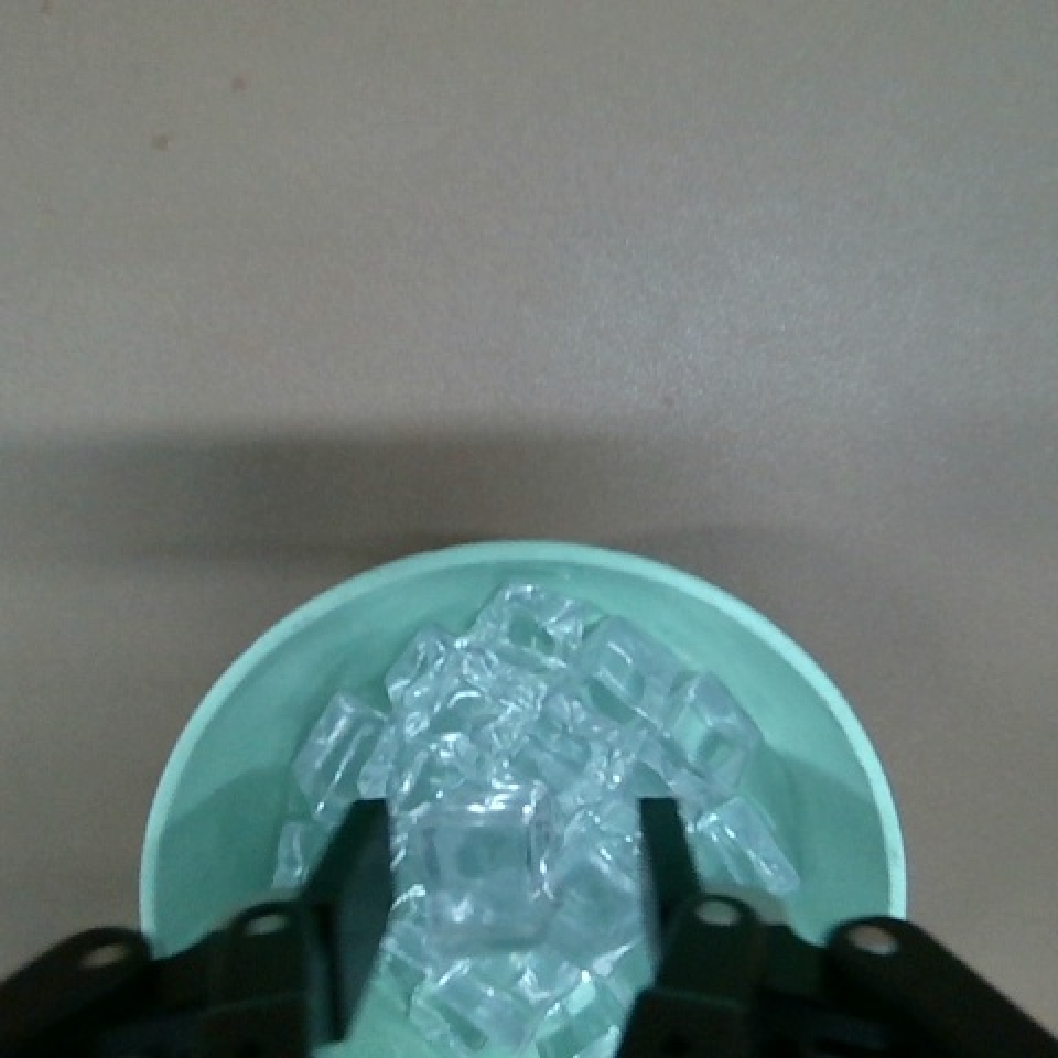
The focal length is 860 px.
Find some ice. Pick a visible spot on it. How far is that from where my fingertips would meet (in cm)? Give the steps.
Where the fingertips would meet: pixel (513, 843), depth ≈ 16.4 cm
Ice: pixel (347, 732), depth ≈ 17.4 cm
Ahead = object depth - fingertip depth = 17.4 - 16.4 = 1.0 cm
Right of the fingertips ≈ -3.5 cm
Down from the fingertips ≈ -1.9 cm
Straight-line distance = √(ahead² + right² + down²) = √(1.0² + (-3.5)² + (-1.9)²) = 4.1 cm
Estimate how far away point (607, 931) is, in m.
0.183
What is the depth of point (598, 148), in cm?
18.3
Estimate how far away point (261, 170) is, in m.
0.182
